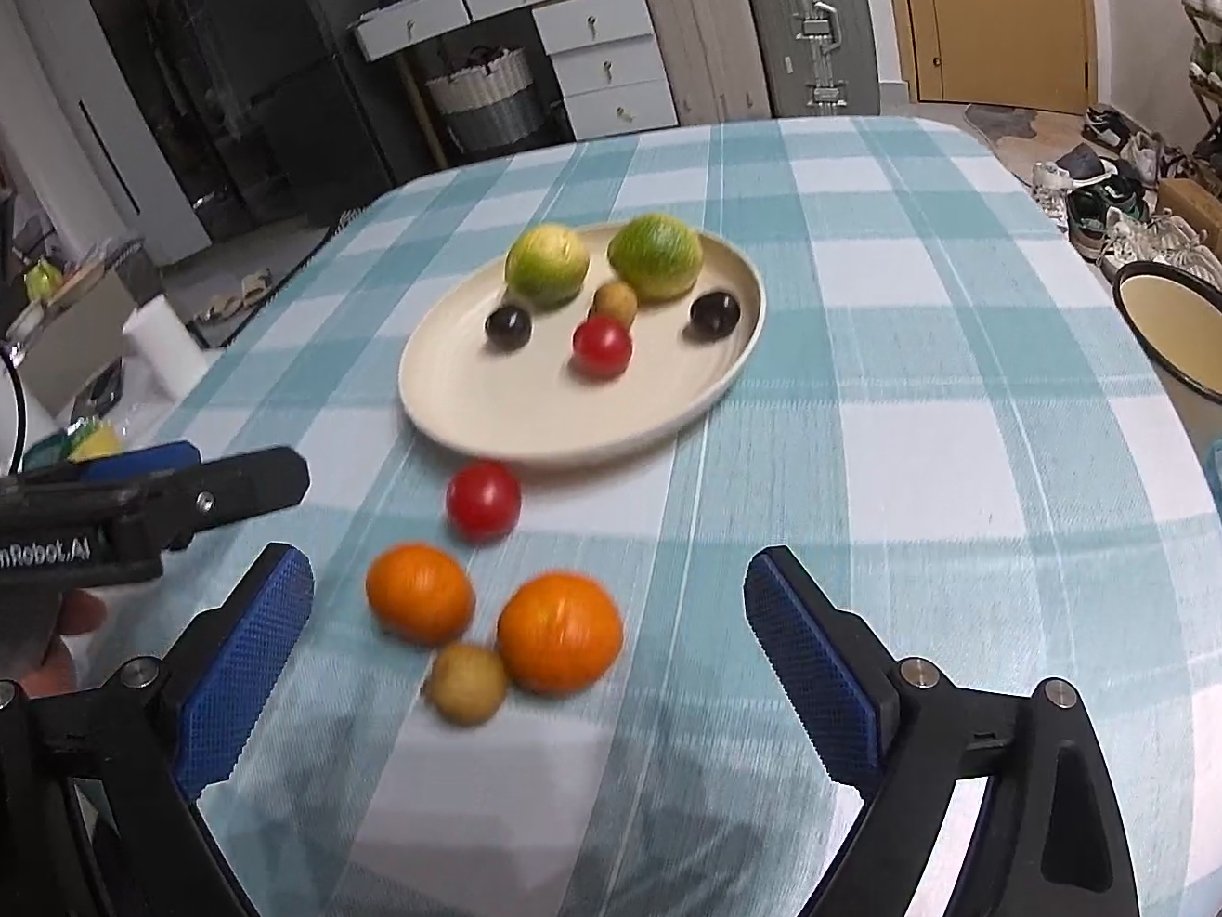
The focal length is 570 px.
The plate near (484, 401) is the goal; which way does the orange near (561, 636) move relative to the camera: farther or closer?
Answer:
farther
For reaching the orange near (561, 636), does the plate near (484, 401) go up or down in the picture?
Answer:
down
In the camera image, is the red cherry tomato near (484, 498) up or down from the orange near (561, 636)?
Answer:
up
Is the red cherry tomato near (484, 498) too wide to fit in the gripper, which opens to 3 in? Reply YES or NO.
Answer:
NO
